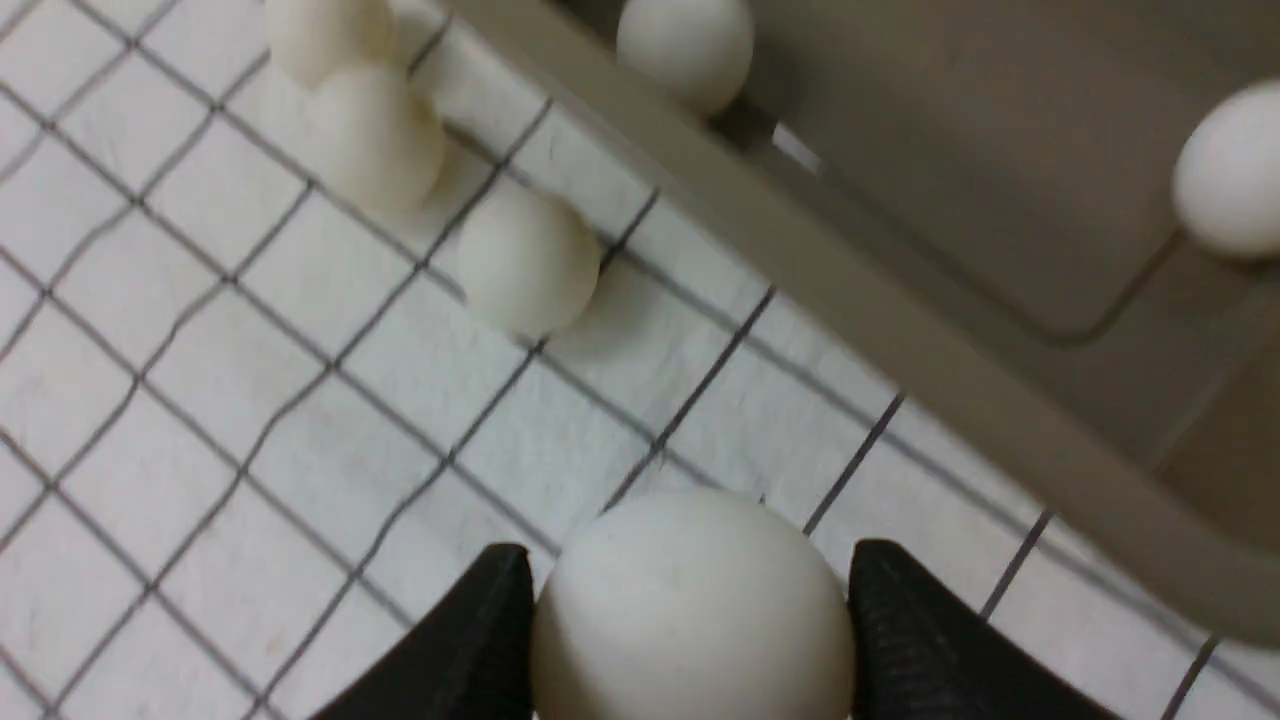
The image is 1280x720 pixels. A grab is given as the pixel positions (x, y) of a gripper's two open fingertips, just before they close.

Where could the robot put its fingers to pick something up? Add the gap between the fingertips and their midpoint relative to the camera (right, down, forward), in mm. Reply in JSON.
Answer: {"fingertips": [[447, 336], [629, 228]], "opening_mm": 62, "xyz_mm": [-35, -28, 266]}

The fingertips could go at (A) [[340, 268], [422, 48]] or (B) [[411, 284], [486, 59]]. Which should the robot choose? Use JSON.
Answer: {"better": "A", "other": "slips"}

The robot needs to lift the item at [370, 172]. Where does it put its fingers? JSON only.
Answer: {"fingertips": [[305, 215], [470, 99]]}

